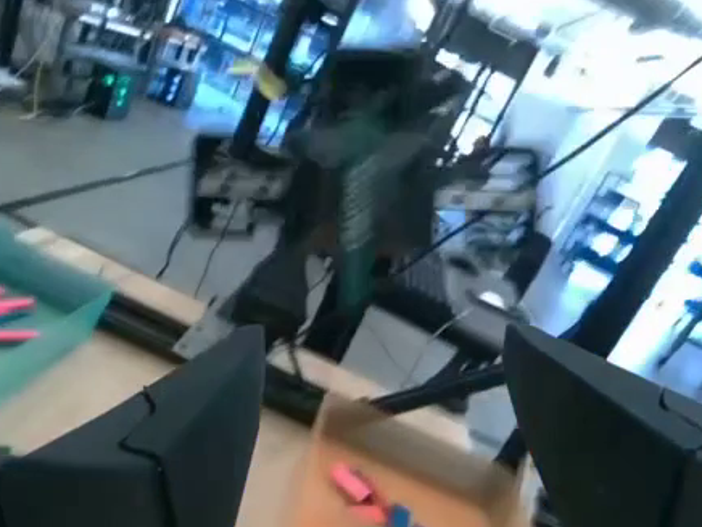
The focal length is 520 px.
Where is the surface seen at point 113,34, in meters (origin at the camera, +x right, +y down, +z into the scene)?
(-2.233, -2.146, 4.794)

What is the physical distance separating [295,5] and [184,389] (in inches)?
43.92

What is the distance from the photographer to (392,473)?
2.112ft

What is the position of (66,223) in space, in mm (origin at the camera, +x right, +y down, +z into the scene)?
(-1532, -216, 2758)

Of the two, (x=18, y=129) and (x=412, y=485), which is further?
(x=18, y=129)

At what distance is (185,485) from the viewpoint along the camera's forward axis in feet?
0.213

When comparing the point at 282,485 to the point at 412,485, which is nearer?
the point at 282,485

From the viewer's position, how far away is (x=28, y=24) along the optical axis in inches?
161.15

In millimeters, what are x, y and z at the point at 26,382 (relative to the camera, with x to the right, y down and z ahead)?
(-330, 121, 519)

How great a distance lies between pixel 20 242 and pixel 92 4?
191.11 inches

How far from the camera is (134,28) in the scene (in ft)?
16.354

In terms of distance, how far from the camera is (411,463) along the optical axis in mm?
655

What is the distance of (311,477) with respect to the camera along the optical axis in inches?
22.65

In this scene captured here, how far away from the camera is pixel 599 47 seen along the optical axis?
13.369ft

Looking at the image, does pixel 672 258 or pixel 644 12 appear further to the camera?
pixel 644 12

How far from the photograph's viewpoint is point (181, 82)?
219.66 inches

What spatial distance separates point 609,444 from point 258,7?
5.966 m

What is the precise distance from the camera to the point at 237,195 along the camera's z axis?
0.960 ft

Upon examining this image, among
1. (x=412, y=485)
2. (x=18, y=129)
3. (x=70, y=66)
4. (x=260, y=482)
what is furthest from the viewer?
(x=70, y=66)

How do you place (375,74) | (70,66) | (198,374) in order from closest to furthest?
(198,374) < (375,74) < (70,66)

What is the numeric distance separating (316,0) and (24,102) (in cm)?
407.6

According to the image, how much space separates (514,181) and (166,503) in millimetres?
256

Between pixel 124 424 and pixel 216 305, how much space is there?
748 mm
